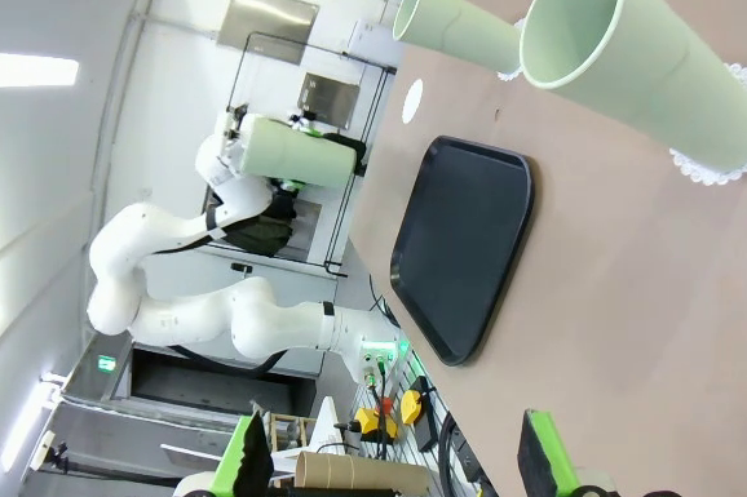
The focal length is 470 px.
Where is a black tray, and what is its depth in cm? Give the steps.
Location: (464, 226)
Edge pixels: (428, 339), (490, 147)
Apparent size = √((490 - 428)² + (339 - 147)²) = 202 px
Physical size ≈ 26.5 cm
Distance from the camera = focal length × physical size / apparent size = 470 × 26.5 / 202 = 61.7 cm
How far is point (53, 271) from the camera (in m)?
2.927
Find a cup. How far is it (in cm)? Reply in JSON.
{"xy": [605, 45], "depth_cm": 17.3}
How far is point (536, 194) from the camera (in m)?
0.469
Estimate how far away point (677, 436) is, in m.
0.262
